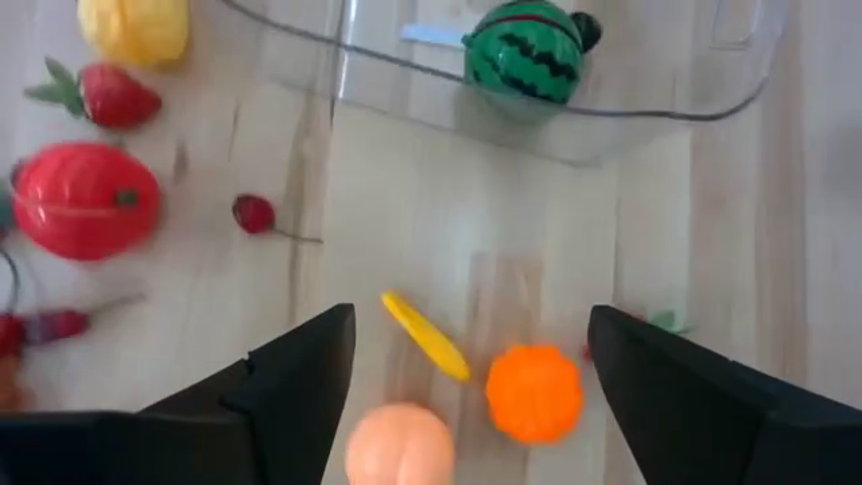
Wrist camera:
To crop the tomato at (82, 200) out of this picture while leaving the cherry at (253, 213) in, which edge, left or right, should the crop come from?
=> left
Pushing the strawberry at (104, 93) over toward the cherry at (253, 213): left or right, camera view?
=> right
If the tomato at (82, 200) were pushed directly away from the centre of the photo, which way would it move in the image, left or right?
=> left
